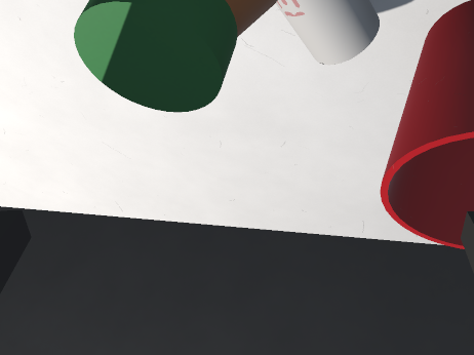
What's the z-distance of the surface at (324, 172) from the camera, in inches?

14.0 inches

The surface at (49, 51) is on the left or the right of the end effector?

left

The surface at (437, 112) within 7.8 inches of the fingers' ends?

yes

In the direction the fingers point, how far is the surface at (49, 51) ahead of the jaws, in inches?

7.6 inches

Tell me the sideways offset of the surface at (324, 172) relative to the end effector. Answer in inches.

right 1.4 inches

